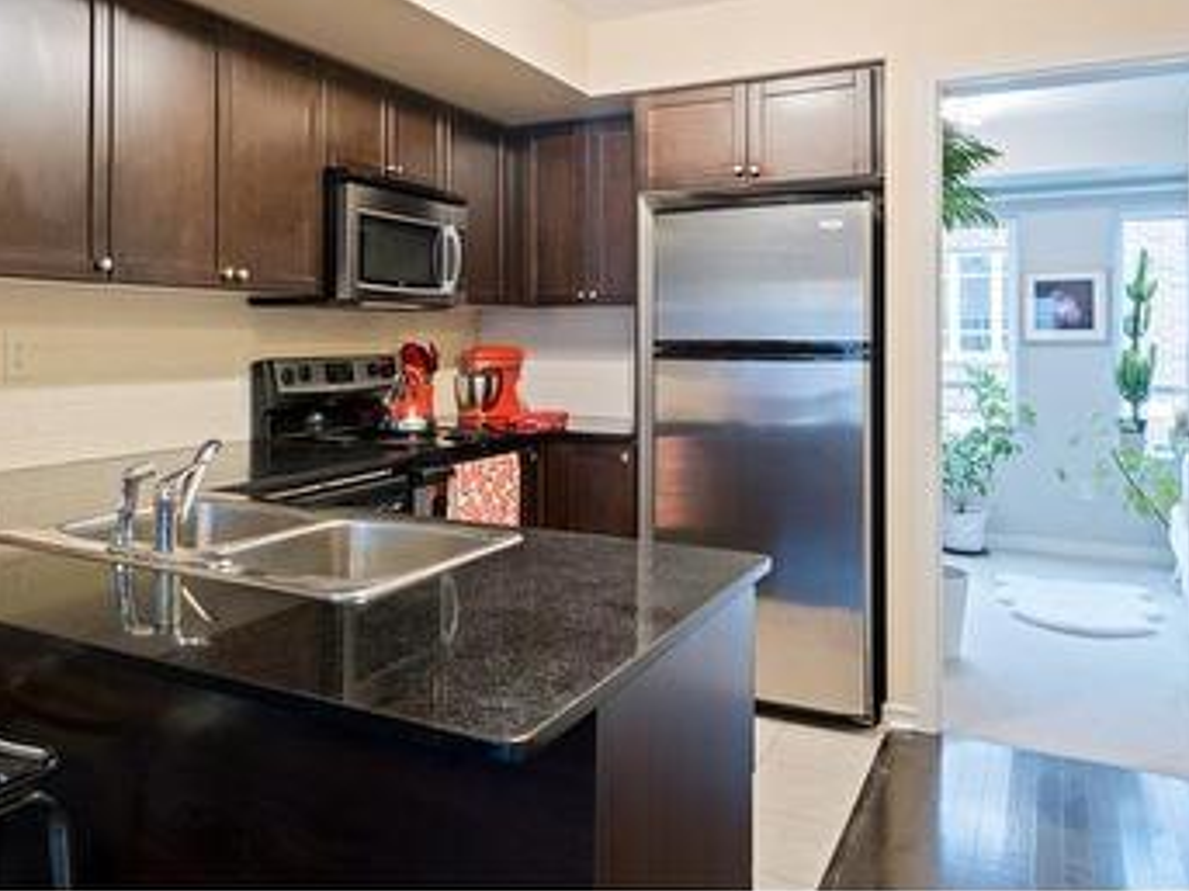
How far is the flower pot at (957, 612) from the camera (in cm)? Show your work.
Opposite edges: (955, 564), (954, 662)
Physical size: about 37.0 cm
Apparent size = sqrt((955 - 954)^2 + (662 - 564)^2) = 98 px
Focal length: about 990 px
Depth = focal length * physical size / apparent size = 990 * 37.0 / 98 = 373.8 cm
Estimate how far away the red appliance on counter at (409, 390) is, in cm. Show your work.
Opposite edges: (416, 339), (411, 430)
Physical size: about 34.8 cm
Apparent size = sqrt((416 - 411)^2 + (430 - 339)^2) = 91 px
Depth = focal length * physical size / apparent size = 990 * 34.8 / 91 = 378.6 cm
